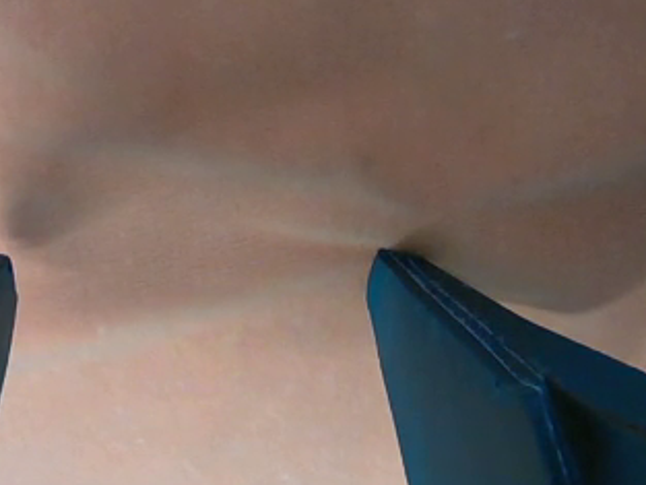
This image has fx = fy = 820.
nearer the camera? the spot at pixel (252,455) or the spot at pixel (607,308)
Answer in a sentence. That would be the spot at pixel (607,308).
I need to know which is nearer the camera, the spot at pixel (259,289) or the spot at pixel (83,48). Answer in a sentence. The closer one is the spot at pixel (83,48).
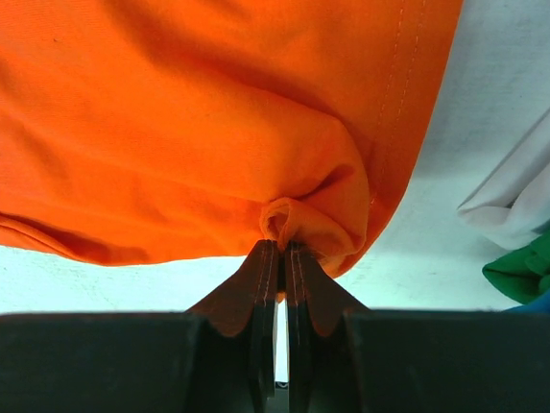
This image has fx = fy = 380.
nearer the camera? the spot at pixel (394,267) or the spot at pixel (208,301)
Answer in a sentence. That would be the spot at pixel (208,301).
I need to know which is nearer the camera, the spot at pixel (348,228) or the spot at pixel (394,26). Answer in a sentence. The closer one is the spot at pixel (394,26).
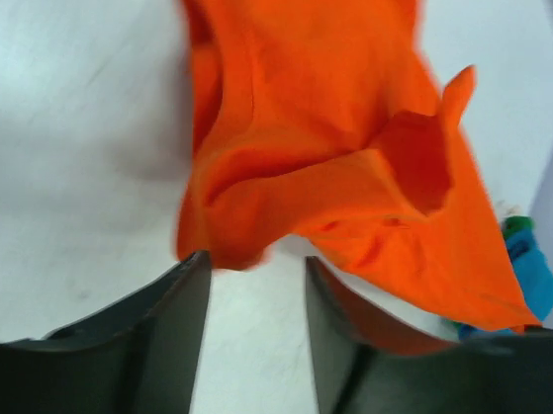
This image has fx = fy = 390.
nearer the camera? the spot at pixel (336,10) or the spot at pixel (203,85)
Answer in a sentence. That would be the spot at pixel (203,85).
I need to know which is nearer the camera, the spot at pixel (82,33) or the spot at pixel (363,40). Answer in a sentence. The closer one is the spot at pixel (82,33).
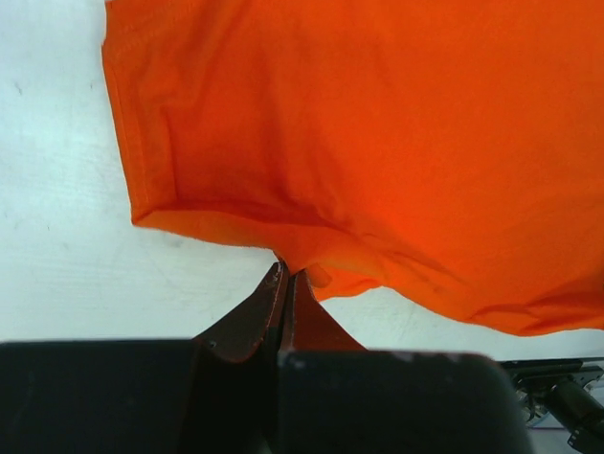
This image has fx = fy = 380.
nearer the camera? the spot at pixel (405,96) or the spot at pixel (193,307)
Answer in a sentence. That would be the spot at pixel (405,96).
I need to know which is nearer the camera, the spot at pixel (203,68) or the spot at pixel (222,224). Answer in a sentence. The closer one is the spot at pixel (203,68).
